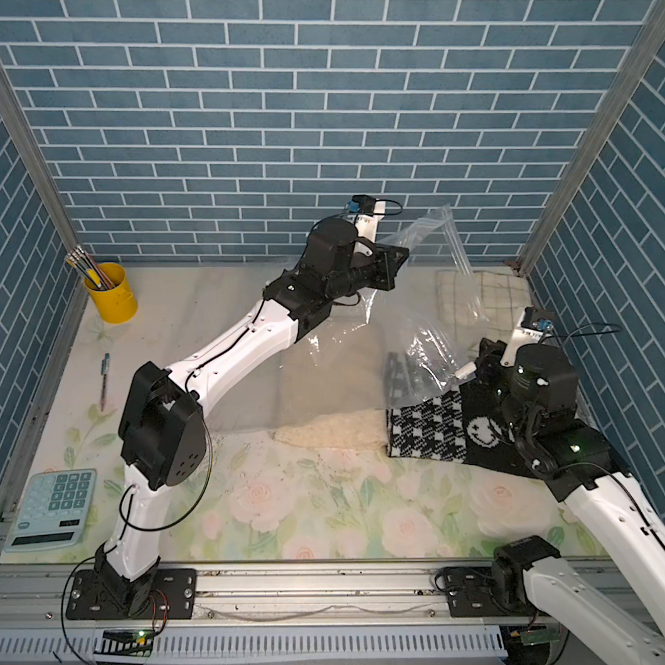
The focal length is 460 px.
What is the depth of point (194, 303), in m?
1.14
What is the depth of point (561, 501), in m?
0.53
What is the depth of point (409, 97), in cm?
91.8
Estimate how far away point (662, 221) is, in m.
0.81
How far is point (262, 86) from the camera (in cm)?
90.2
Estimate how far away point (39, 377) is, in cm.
105.8
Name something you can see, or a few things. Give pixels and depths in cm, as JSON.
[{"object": "yellow pen cup", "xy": [117, 305], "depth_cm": 105.8}]
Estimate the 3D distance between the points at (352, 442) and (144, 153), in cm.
74.9
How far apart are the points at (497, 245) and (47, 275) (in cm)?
114.0
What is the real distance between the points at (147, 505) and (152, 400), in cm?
14.1
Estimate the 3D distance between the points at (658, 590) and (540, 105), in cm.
85.2
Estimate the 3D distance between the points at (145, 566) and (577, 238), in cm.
109.4
